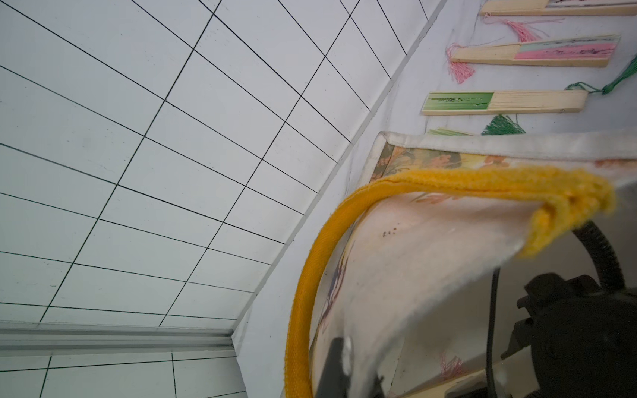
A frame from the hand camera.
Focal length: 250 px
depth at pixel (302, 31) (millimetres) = 427
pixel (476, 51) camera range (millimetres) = 376
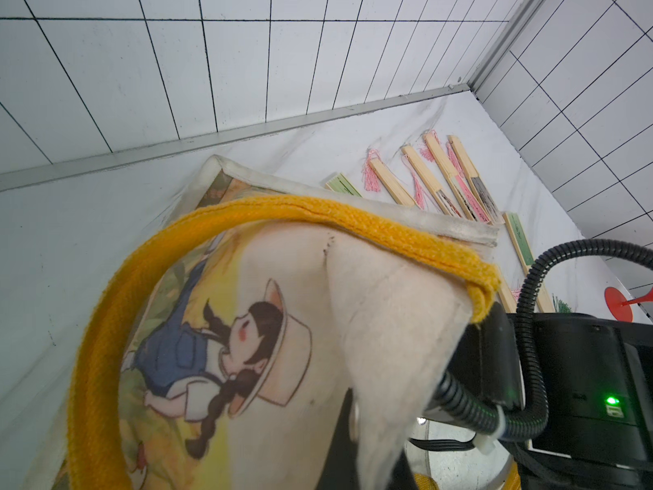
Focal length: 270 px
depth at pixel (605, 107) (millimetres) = 509
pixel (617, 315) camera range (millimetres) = 478
